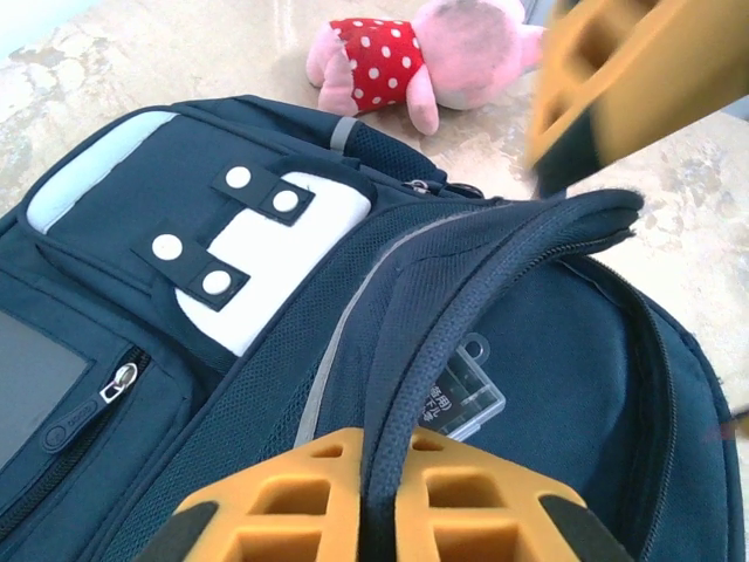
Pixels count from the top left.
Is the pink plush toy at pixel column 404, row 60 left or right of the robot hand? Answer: Right
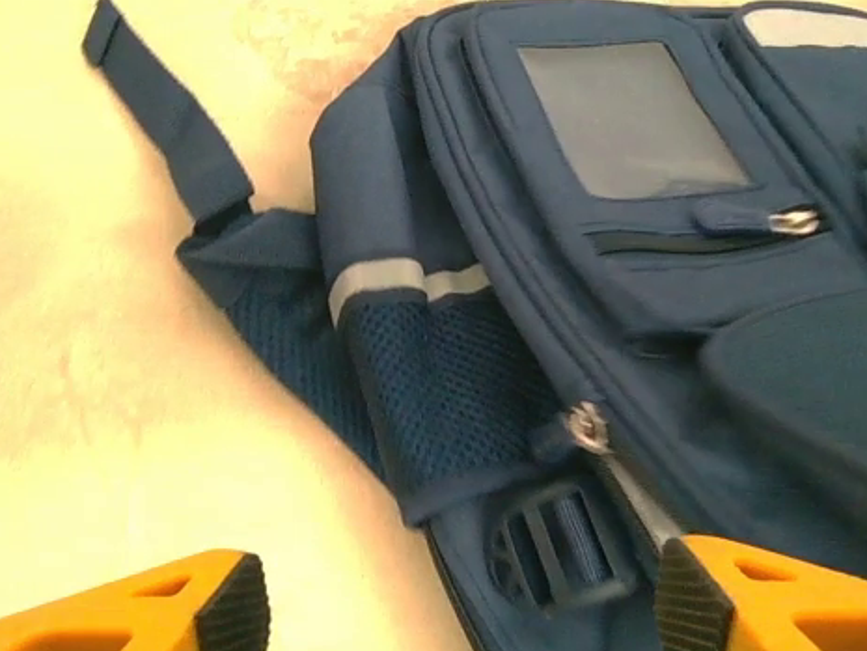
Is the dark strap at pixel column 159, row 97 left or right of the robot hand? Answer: Left
